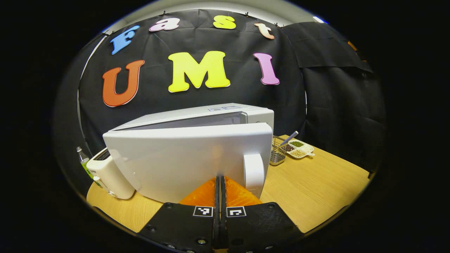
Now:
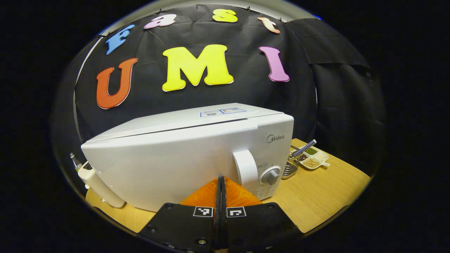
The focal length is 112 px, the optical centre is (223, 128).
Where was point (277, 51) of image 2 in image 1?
[270, 57]
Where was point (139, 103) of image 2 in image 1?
[147, 102]
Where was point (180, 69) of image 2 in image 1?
[184, 73]
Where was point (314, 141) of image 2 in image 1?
[296, 132]
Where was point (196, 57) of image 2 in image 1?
[198, 62]
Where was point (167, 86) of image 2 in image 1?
[173, 87]
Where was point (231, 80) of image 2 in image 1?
[228, 84]
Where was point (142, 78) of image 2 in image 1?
[149, 79]
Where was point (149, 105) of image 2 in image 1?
[156, 104]
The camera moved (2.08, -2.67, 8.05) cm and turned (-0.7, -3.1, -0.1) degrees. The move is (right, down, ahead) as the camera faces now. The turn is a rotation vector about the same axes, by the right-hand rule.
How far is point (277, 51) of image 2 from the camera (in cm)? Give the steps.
Match in image 1: (270, 57)
Lens distortion: too large to triangulate
Depth by eye ≈ 50.4 cm
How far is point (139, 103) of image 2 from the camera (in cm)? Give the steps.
Match in image 1: (147, 102)
Lens distortion: too large to triangulate
Depth by eye ≈ 39.7 cm
